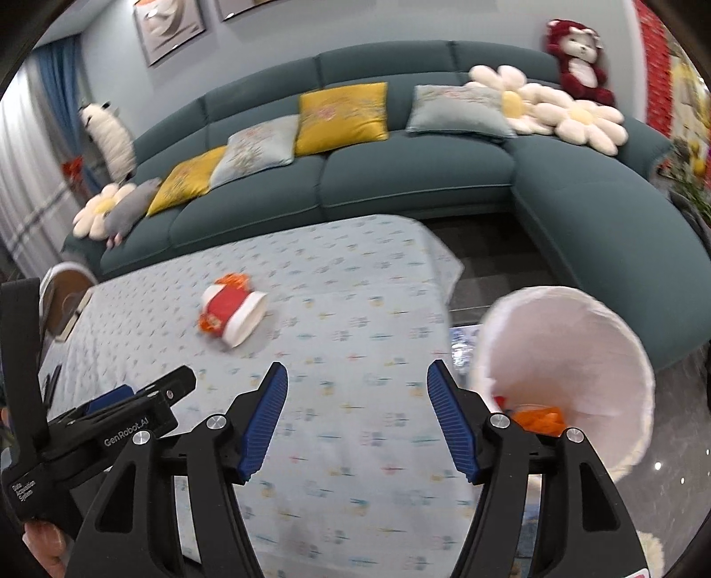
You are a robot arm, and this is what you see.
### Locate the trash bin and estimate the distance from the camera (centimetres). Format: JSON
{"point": [591, 337], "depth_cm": 27}

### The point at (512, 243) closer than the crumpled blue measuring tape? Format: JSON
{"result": null}

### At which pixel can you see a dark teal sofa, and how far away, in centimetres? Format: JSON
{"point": [400, 177], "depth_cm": 83}

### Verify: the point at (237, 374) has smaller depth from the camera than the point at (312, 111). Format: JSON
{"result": true}

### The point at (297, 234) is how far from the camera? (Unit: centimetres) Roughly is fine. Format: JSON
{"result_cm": 54}

